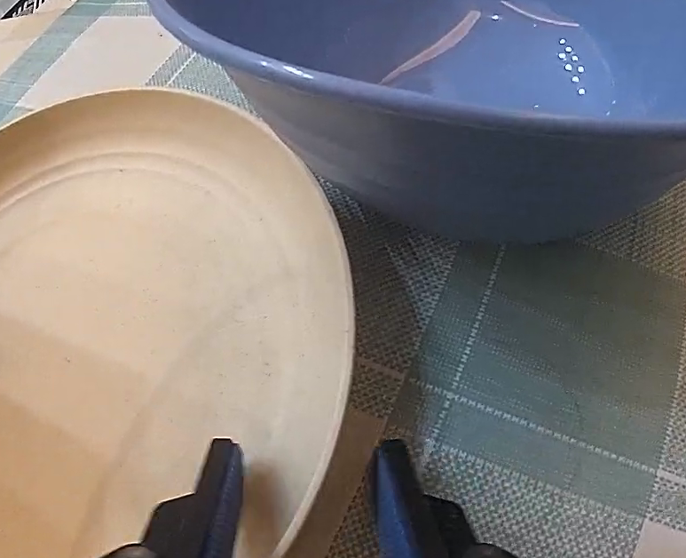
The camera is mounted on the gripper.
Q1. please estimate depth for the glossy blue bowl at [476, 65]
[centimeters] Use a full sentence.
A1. Seen from the camera, the glossy blue bowl at [476, 65] lies at a depth of 18.8 cm.

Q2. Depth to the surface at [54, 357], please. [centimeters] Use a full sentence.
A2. The surface at [54, 357] sits 14.6 cm from the camera.

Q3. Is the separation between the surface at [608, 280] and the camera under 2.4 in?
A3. no

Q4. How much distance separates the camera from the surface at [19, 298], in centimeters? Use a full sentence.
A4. From the viewpoint of this photo, the surface at [19, 298] is 15.5 cm away.

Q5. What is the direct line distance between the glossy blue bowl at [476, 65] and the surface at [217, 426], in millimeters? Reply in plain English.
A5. Straight-line distance, the glossy blue bowl at [476, 65] to the surface at [217, 426]: 153 mm.

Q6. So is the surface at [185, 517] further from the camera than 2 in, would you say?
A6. yes

